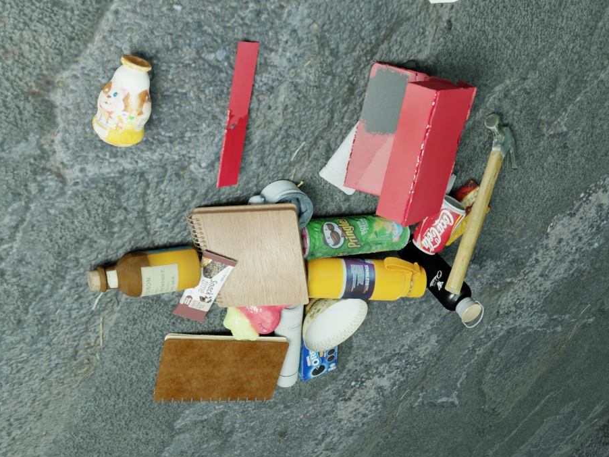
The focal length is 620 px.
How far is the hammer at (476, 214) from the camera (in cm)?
115.0
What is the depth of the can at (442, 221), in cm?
116.8
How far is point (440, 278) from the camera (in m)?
1.157
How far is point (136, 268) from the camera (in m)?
0.902
